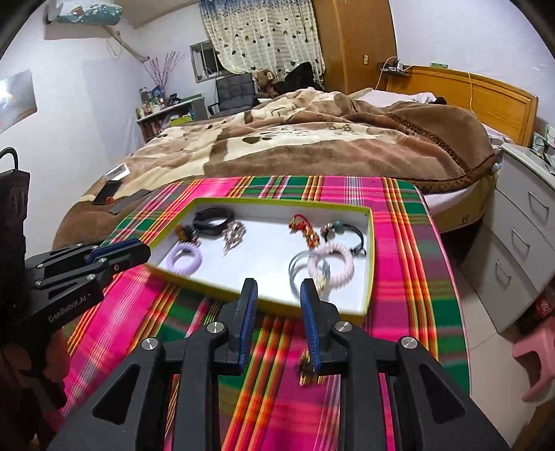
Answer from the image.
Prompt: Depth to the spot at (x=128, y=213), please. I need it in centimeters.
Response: Roughly 54.3 centimeters.

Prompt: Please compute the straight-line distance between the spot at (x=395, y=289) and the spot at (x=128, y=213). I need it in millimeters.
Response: ~674 millimeters

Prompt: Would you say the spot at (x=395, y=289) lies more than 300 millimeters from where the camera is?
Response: No

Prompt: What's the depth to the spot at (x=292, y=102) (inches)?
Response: It's roughly 49.1 inches from the lens.

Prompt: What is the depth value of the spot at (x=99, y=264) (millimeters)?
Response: Roughly 123 millimeters.

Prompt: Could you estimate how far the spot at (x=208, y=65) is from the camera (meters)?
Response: 2.063 meters from the camera.

